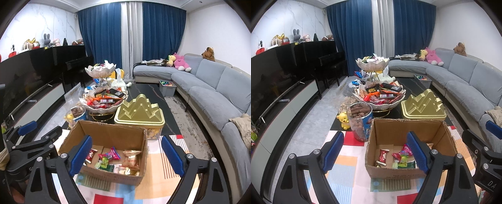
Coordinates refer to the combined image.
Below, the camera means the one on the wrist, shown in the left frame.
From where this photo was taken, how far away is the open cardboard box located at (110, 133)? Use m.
0.318
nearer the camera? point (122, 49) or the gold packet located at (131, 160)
gold packet located at (131, 160)
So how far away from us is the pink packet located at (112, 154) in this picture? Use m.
0.324
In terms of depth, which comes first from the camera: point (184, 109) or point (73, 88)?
point (73, 88)
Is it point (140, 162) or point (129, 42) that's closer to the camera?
point (140, 162)
